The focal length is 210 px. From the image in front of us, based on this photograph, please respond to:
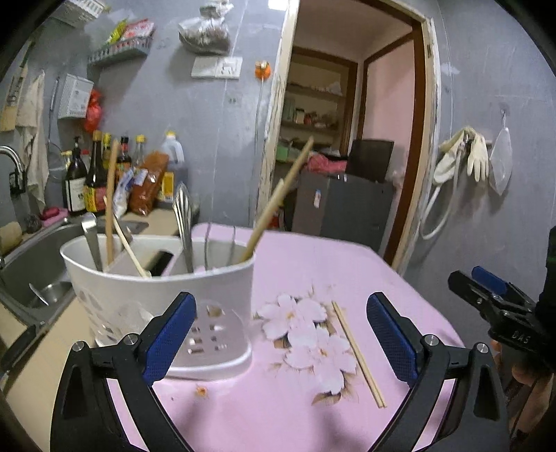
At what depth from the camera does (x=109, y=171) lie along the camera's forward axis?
16.6 cm

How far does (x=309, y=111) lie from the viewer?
1.824 m

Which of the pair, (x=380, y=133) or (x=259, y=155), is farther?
(x=380, y=133)

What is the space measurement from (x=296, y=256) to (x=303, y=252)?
0.026m

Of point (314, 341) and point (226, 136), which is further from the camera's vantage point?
point (226, 136)

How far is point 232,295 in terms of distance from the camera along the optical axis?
0.489ft

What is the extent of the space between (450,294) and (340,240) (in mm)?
722

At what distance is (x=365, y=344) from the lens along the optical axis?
9.30 inches

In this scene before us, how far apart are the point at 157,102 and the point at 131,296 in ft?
2.453

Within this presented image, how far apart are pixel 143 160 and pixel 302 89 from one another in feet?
5.637

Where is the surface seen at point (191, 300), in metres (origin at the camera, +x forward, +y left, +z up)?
(0.099, 0.044, -0.033)

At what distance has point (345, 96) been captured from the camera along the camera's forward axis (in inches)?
66.35

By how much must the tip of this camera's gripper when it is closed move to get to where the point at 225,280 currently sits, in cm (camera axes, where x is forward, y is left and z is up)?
(0.9, 3.6, 0.4)

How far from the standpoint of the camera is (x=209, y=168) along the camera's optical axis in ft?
2.236

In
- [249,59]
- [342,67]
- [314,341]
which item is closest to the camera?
[314,341]

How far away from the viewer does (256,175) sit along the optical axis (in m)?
0.718

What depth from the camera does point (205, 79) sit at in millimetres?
555

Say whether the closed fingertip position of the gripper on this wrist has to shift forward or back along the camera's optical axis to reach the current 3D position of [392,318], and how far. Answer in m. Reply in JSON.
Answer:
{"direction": "back", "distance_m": 0.051}

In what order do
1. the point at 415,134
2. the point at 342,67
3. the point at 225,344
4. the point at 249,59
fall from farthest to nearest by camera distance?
the point at 342,67 → the point at 415,134 → the point at 249,59 → the point at 225,344

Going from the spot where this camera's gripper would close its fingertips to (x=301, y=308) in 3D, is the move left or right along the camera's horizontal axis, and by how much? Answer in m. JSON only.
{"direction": "right", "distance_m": 0.033}

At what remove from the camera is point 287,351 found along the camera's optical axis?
0.219 metres

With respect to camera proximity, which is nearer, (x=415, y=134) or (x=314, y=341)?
(x=314, y=341)

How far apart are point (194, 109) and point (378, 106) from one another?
4.785 feet

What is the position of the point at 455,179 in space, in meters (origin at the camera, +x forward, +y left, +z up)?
(0.637, -0.730, 0.229)

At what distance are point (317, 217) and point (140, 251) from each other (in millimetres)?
1136

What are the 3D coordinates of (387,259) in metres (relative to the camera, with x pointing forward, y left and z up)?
(1.032, -0.580, -0.133)

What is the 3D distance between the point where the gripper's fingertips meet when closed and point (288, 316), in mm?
166
